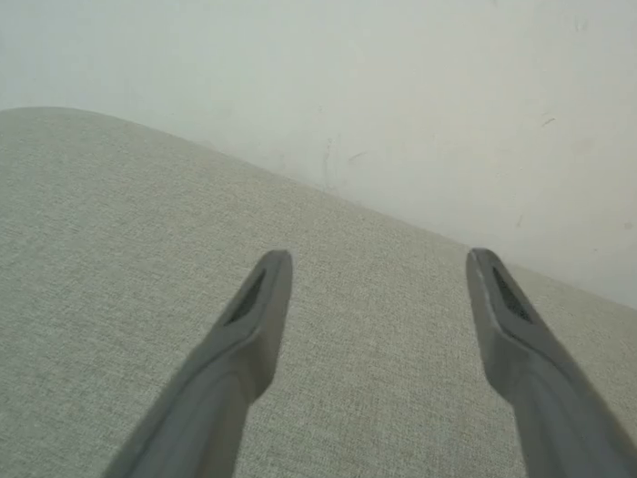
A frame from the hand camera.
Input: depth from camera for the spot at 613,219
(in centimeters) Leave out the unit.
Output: 50.5
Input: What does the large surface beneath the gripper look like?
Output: It is a plain, grey-beige surface with a fine, fabric-like texture.
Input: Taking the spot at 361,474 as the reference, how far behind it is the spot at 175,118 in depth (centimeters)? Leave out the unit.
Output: 41.6
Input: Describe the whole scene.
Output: Two dark gripper fingers reach in from the bottom of the view, spread apart with nothing between them. Beyond them is an empty, finely textured grey-beige surface, with a scuffed pale wall behind it.
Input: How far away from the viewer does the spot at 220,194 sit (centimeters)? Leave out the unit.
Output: 38.1
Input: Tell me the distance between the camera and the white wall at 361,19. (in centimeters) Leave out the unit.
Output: 48.2
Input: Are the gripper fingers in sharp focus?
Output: No, the gripper fingers look soft and blurry.
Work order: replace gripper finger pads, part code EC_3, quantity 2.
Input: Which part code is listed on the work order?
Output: The part code listed is EC_3.
